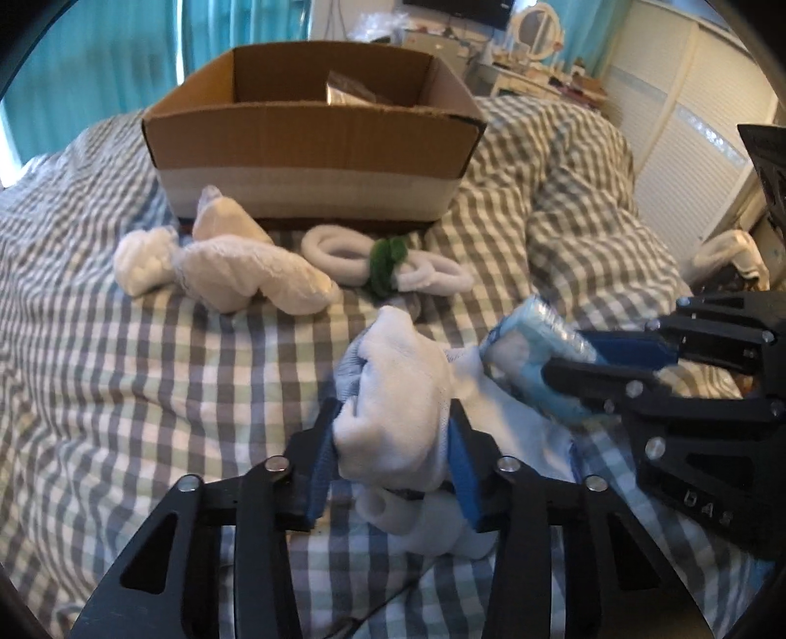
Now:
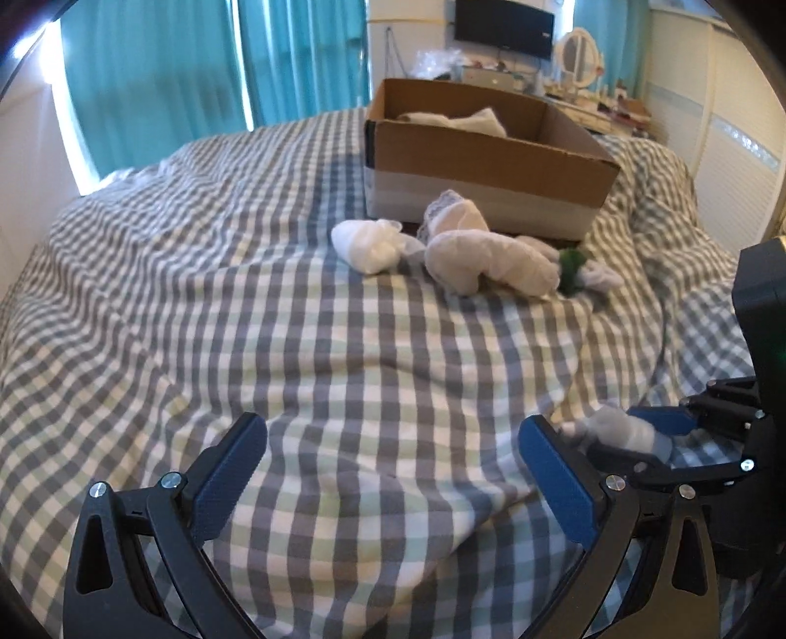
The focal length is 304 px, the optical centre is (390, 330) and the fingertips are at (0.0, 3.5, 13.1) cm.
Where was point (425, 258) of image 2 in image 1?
[179, 274]
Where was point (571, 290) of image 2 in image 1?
[386, 294]
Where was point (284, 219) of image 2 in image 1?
[111, 224]
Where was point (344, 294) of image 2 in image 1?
[117, 318]
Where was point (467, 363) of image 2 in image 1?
[207, 400]
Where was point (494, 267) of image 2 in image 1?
[238, 283]
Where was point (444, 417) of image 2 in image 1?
[182, 458]
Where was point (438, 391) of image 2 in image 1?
[184, 427]
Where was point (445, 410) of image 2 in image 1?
[184, 451]
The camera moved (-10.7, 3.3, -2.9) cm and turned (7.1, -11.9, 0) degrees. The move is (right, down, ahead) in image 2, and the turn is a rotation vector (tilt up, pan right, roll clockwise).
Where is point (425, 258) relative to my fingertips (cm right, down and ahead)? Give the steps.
Match in image 1: (179, 274)
Lens distortion: too large to triangulate
Estimated depth ~ 19.0 cm
Right of the camera = (x - centre x) * depth / focal length = (425 - 390) * 19.0 / 304 = 2.2 cm
Down from the camera = (y - centre y) * depth / focal length = (258 - 330) * 19.0 / 304 = -4.5 cm
From the fingertips = (right, down, depth) - fingertips = (2.2, -4.5, 19.0) - (0.0, 3.5, 13.1) = (2.2, -8.0, 5.9) cm
Between the fingers? no
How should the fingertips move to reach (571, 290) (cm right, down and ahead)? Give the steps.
Match in image 1: (386, 294)
Lens distortion: too large to triangulate
Estimated depth ~ 20.6 cm
Right of the camera ~ 14.2 cm
Down from the camera ~ -3.2 cm
From the fingertips = (right, down, depth) - fingertips = (14.2, -3.2, 20.6) - (0.0, 3.5, 13.1) = (14.2, -6.7, 7.5) cm
Between the fingers? no
